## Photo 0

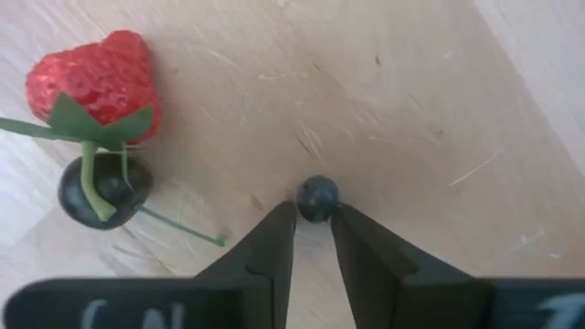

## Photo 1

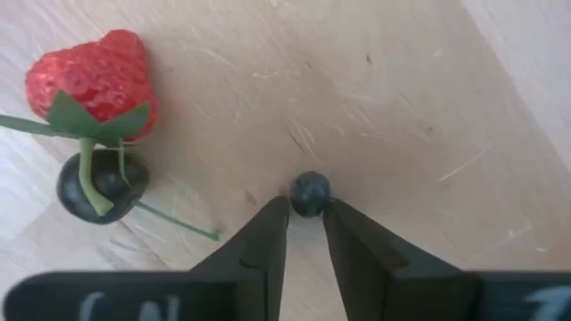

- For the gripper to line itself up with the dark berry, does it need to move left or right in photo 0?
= left
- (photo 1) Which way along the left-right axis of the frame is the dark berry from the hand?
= left
